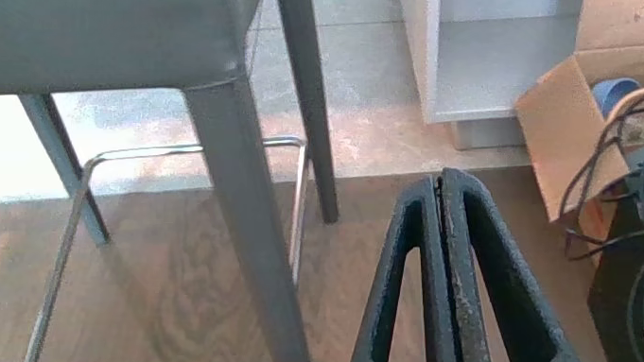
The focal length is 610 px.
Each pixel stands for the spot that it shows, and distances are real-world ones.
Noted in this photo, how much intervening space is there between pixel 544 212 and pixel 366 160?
0.329 meters

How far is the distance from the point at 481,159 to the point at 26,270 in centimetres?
77.3

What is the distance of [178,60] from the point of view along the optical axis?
378 millimetres

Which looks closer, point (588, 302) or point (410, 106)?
point (588, 302)

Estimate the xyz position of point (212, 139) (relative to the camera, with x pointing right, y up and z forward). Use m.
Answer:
(-0.070, 0.027, 0.417)

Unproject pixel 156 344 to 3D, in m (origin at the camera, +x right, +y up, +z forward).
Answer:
(-0.226, -0.229, 0.868)

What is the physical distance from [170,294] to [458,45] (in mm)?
685

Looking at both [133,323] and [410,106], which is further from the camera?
[410,106]

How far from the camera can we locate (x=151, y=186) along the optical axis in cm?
111.9

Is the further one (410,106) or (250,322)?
(410,106)

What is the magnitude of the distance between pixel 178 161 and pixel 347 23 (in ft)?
1.907

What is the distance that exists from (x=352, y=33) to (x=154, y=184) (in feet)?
2.005

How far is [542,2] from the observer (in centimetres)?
120.0

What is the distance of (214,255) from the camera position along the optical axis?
3.212 feet

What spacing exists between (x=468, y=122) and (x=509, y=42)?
20.9cm

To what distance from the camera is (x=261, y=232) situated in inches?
18.20

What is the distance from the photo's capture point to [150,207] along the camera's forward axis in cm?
108.2

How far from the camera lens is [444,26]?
1.226 m

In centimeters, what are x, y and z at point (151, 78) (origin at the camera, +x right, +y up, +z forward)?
(-10.1, 6.1, 38.7)

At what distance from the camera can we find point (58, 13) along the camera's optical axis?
36.2 cm

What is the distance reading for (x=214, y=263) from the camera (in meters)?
0.965
